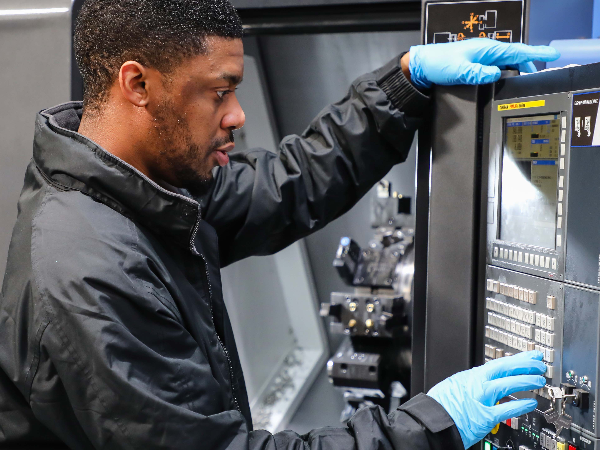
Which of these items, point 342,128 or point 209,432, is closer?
point 209,432

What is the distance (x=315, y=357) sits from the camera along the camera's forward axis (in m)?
3.46

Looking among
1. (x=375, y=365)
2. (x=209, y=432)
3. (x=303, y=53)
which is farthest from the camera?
(x=303, y=53)

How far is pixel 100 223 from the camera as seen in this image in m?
1.20

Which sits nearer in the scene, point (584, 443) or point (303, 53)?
point (584, 443)

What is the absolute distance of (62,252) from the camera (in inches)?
45.7

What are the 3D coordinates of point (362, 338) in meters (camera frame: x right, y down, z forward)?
(0.18, 0.32, 2.44)

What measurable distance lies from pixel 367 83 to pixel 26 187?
67cm

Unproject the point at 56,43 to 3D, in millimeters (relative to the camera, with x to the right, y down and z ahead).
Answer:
(-526, -392, 1831)

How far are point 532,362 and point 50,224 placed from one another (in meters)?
0.72

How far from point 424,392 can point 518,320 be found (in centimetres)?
27

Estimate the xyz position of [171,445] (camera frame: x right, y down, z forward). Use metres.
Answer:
(-0.17, 0.29, 1.10)

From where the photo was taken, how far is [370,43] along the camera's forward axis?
2.85 meters

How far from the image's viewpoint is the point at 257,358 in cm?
326

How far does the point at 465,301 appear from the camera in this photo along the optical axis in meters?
1.53

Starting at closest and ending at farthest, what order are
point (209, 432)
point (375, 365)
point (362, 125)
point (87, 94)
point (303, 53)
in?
point (209, 432) < point (87, 94) < point (362, 125) < point (375, 365) < point (303, 53)

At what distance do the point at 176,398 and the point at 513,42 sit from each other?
0.86m

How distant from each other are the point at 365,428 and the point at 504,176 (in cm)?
48

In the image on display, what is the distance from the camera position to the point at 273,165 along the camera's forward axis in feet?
5.71

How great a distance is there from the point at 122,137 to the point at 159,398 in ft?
1.37

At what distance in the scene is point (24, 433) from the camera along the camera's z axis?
4.05 feet

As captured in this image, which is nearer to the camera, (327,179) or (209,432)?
(209,432)

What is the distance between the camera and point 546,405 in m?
1.27
